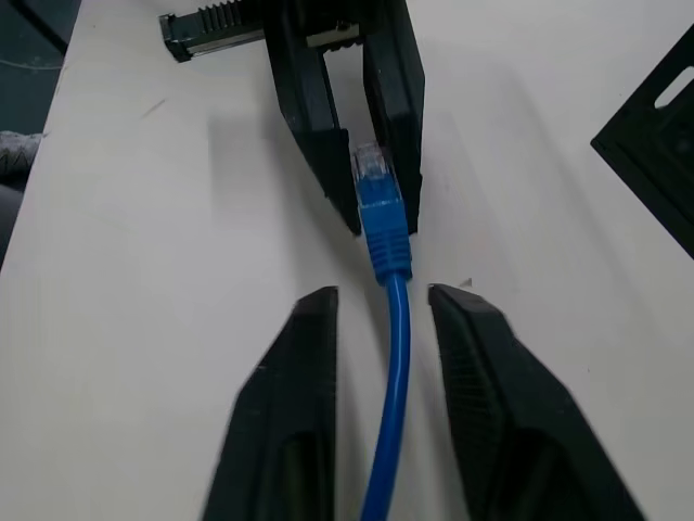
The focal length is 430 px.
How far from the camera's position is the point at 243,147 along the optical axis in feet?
0.600

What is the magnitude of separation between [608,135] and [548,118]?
1.14 inches

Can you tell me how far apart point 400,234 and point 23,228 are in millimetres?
144

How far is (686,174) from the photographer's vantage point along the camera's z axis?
0.175 meters

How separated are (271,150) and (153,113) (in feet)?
0.186

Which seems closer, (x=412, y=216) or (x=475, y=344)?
(x=475, y=344)

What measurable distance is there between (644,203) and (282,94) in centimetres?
17.3

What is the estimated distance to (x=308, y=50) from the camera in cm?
12.1

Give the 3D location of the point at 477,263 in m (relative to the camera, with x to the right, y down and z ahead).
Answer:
(0.054, 0.001, 0.169)

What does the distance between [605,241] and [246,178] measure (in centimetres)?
15.6

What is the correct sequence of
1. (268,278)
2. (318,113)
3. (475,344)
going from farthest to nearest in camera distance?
(268,278)
(318,113)
(475,344)

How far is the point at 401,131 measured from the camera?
0.123m

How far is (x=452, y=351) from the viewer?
83 millimetres

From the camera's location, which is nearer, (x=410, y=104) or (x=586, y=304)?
(x=410, y=104)

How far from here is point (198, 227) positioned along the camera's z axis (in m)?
0.164

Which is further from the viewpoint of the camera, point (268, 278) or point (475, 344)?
point (268, 278)

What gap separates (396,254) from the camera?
116 millimetres

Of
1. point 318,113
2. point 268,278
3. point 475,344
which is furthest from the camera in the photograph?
point 268,278

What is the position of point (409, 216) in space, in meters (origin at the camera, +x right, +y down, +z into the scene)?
(0.022, -0.014, 0.137)

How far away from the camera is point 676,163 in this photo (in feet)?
0.579

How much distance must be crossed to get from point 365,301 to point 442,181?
6.7 cm

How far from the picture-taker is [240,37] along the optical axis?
0.467ft

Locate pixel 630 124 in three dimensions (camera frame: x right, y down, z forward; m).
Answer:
(0.127, -0.060, 0.186)
